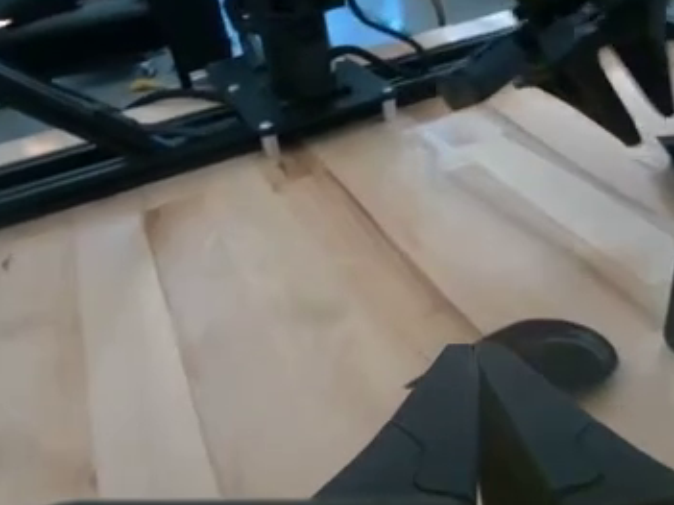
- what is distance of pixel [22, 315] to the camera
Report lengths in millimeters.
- 389 mm from the camera.
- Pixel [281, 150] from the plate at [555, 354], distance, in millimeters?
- Close to 314 mm.
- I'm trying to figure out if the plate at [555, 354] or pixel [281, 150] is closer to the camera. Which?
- The plate at [555, 354] is nearer.
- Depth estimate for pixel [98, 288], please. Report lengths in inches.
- Approximately 15.7 in.
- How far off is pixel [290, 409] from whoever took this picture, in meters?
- 0.288 m or so.
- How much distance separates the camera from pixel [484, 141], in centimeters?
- That's 47.3 cm.
